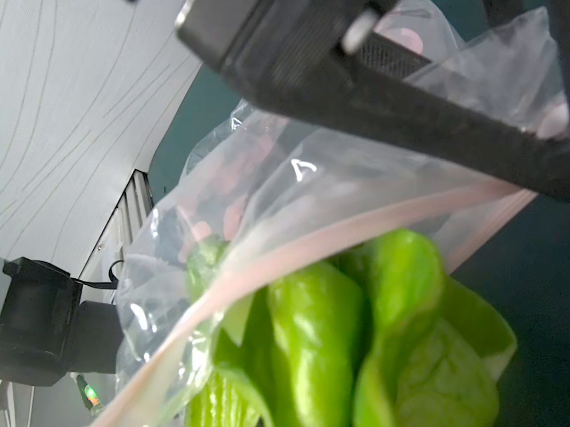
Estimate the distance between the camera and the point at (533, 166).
Relative to the camera, the point at (533, 166) sits at a depth of 7.6 centimetres.

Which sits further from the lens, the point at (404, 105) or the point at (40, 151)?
Comparing the point at (404, 105) and the point at (40, 151), the more distant object is the point at (40, 151).

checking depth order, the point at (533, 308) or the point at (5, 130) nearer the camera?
Of the point at (5, 130) and the point at (533, 308), the one nearer the lens is the point at (533, 308).

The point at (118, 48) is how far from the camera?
Seen from the camera, the point at (118, 48) lies at a depth of 53.3 centimetres.

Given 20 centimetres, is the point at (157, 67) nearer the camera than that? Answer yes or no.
No

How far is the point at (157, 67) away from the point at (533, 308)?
The distance from the point at (157, 67) to the point at (533, 308) is 56.5 centimetres.

